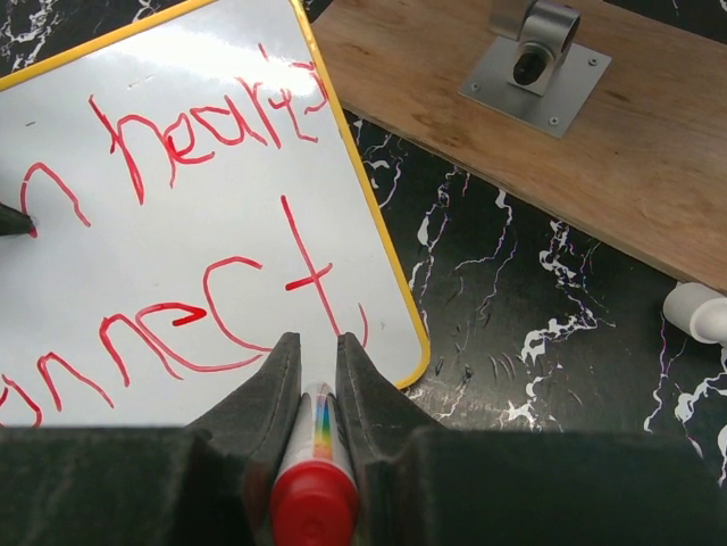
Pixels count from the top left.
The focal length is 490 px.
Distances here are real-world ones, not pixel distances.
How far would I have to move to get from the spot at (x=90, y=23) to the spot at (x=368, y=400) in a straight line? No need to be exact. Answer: Just about 63 cm.
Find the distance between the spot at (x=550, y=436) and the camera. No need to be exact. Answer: It's about 3 cm away.
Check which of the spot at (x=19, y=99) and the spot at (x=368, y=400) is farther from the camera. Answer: That's the spot at (x=19, y=99).
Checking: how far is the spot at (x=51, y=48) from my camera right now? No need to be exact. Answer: It's 53 cm away.
